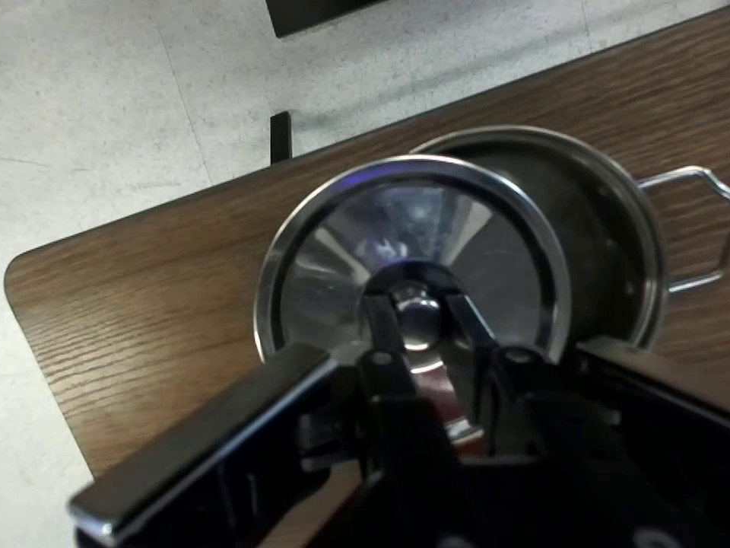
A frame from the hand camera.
Question: How far away from the viewer does the point at (715, 281) sit? In mm, please. Answer in JSON.
Answer: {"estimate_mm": 196}

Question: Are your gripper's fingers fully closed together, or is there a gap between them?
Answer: There is a gap between the fingers, with a knob between them.

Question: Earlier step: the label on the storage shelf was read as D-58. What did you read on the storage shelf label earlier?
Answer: The storage shelf label read D-58.

Question: Give me the depth of the shiny steel lid at (331, 258). In mm, please. Answer in JSON.
Answer: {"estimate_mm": 185}

Question: What distance is the round knob at (418, 318) from the camera at? In mm, please. Answer in JSON.
Answer: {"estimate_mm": 162}

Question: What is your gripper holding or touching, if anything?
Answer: The gripper is holding the round knob of the metal lid.

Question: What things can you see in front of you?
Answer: Metal lid, pot, wooden table, floor, gripper

